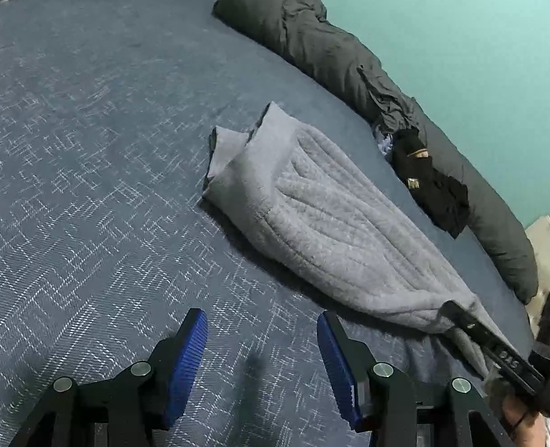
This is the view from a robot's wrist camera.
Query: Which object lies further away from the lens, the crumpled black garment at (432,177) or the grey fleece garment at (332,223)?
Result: the crumpled black garment
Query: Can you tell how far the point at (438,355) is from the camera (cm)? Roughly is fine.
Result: 30 cm
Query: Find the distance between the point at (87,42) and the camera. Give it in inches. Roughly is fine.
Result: 10 in
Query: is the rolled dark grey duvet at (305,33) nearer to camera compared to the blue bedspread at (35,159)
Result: no
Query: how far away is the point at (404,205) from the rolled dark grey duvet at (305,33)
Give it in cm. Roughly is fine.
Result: 53 cm
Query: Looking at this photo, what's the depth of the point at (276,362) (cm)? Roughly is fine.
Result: 17 cm
